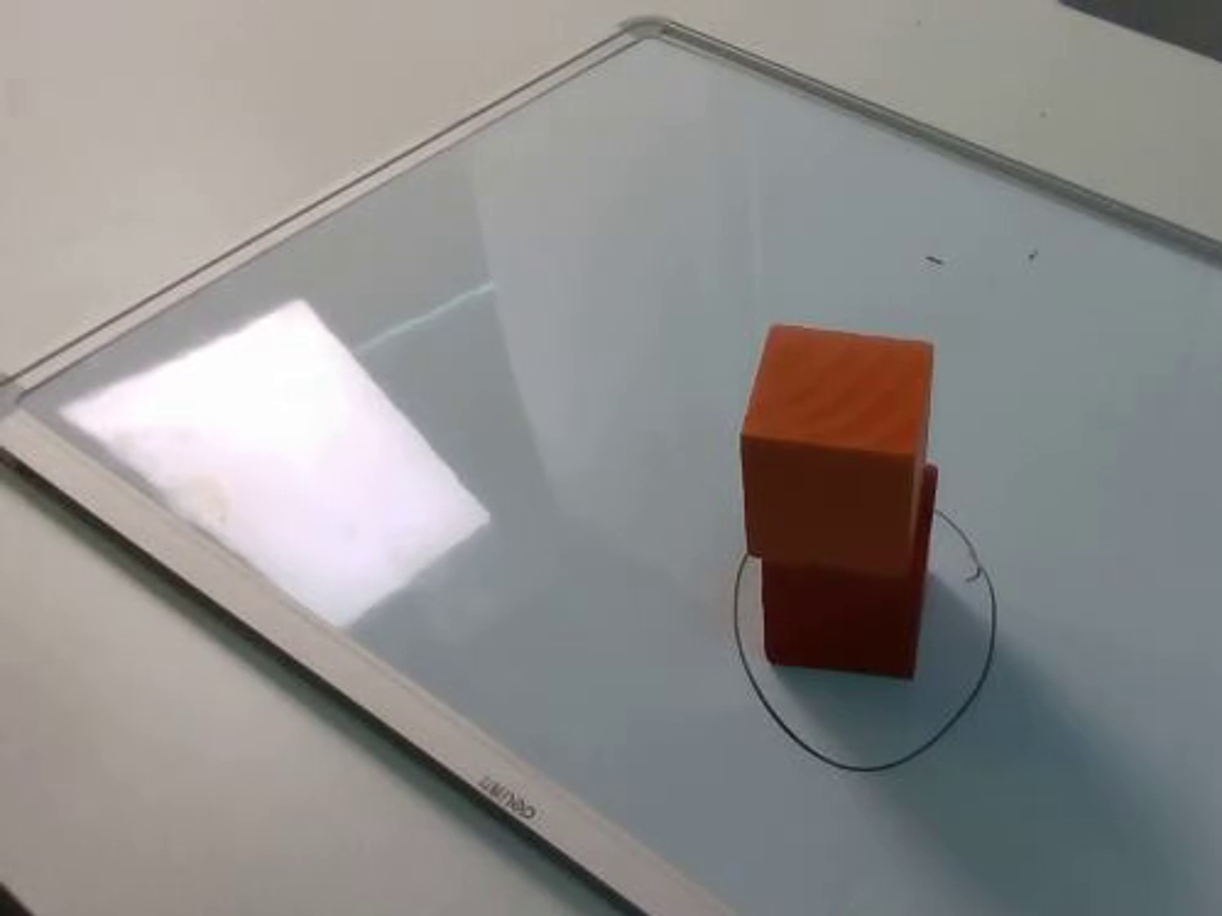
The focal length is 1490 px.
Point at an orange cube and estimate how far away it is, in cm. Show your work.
Position in the image: (836, 427)
Edges: (821, 563), (845, 335)
Size in the image = √((845 - 821)² + (563 - 335)²) = 229 px
Actual size ≈ 6.6 cm
Depth = focal length × actual size / size in the image = 1490 × 6.6 / 229 = 42.9 cm
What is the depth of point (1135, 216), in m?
0.659
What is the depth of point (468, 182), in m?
0.674
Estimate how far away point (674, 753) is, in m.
0.461
